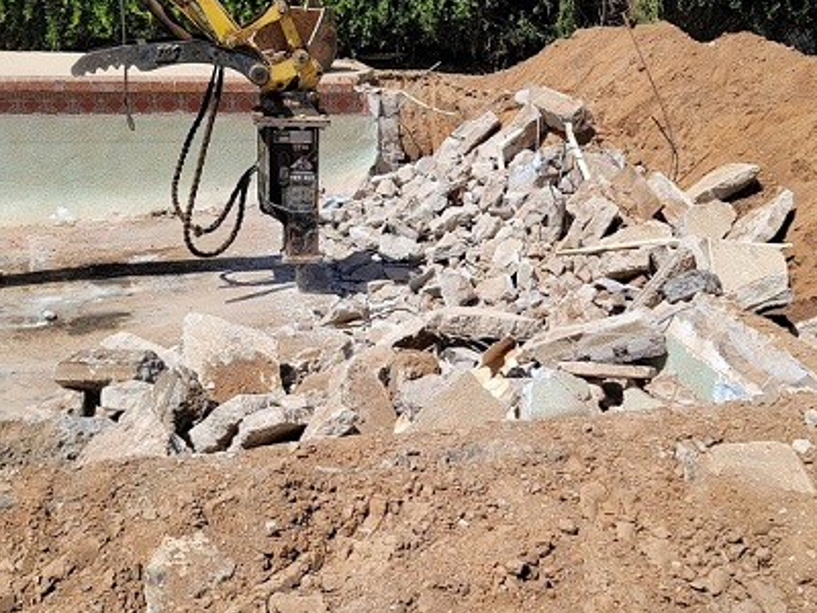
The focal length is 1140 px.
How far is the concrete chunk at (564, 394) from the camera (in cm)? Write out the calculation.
Opposite edges: (518, 405), (598, 397)
Physical size ~ 34.9 cm
Size in pixels = sqrt((598 - 518)**2 + (405 - 397)**2) = 80 px
Depth = focal length * physical size / size in pixels = 1140 * 34.9 / 80 = 497.3 cm
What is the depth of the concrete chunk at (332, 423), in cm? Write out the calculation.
Opposite edges: (300, 437), (358, 429)
Physical size ~ 25.4 cm
Size in pixels = sqrt((358 - 300)**2 + (437 - 429)**2) = 59 px
Depth = focal length * physical size / size in pixels = 1140 * 25.4 / 59 = 490.8 cm
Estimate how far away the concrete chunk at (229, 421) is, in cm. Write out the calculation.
Opposite edges: (196, 453), (266, 393)
Physical size ~ 40.6 cm
Size in pixels = sqrt((266 - 196)**2 + (453 - 393)**2) = 92 px
Depth = focal length * physical size / size in pixels = 1140 * 40.6 / 92 = 503.1 cm
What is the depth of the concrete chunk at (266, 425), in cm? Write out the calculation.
Opposite edges: (236, 431), (308, 418)
Physical size ~ 31.9 cm
Size in pixels = sqrt((308 - 236)**2 + (431 - 418)**2) = 73 px
Depth = focal length * physical size / size in pixels = 1140 * 31.9 / 73 = 498.2 cm
